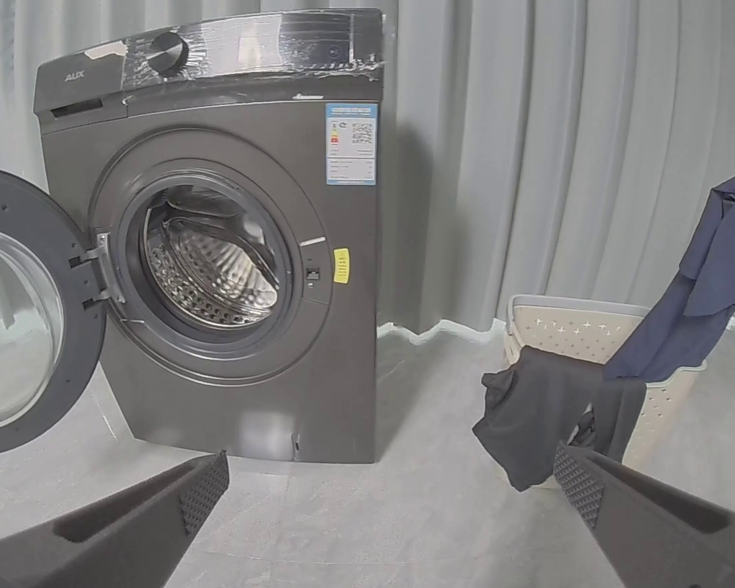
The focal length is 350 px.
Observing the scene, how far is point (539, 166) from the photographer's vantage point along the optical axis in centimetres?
99.2

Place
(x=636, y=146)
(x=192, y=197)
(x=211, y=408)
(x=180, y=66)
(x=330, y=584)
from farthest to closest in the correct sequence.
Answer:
(x=636, y=146)
(x=192, y=197)
(x=211, y=408)
(x=330, y=584)
(x=180, y=66)

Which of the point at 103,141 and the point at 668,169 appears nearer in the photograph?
the point at 103,141

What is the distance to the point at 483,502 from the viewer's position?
644 millimetres

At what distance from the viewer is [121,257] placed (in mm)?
532

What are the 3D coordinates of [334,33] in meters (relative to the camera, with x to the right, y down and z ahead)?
(-0.046, -0.331, 0.377)

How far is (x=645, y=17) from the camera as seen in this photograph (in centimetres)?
73.1

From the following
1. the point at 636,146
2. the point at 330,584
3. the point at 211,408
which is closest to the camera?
the point at 330,584

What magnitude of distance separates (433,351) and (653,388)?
0.726 m

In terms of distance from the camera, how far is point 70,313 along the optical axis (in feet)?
1.583

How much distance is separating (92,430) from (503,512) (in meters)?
1.024

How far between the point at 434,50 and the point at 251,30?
0.646 meters

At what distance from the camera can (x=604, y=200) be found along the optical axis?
997mm

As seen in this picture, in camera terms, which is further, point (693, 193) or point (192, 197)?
point (693, 193)

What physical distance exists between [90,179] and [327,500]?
741 millimetres

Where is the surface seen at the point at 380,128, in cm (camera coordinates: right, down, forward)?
(1.6, -22.0, 43.5)

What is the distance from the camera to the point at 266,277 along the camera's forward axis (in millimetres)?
858

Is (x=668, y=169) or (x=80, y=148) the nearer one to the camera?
(x=80, y=148)

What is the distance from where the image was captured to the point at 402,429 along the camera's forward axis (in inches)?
33.28

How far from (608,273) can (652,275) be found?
234 millimetres

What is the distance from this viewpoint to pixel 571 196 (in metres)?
1.058

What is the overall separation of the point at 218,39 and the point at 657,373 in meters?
0.848

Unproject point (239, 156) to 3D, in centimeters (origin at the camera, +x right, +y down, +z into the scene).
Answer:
(-18.4, -19.5, 46.0)
